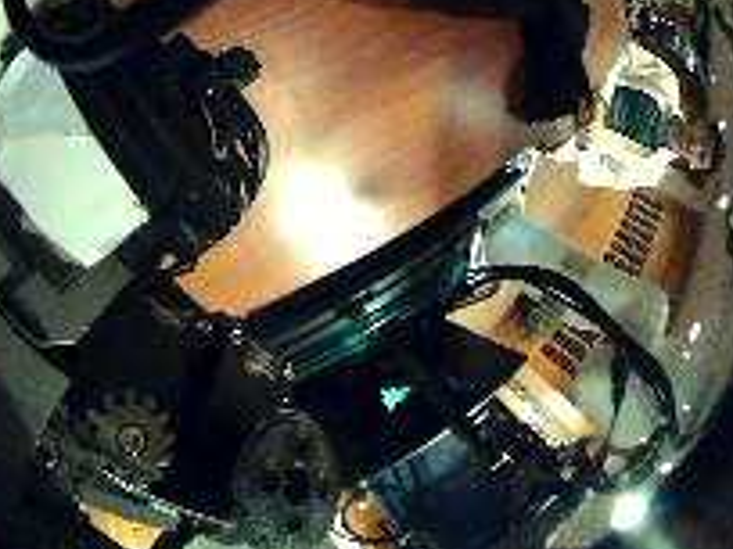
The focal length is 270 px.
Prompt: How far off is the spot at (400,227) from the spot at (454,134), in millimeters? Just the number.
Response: 76

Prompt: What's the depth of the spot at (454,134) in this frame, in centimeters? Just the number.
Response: 17

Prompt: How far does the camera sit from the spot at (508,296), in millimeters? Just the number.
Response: 3877

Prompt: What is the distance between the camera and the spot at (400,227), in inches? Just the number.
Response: 8

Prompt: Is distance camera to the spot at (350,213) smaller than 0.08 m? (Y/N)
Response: N.

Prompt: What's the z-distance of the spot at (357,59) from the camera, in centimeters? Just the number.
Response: 10

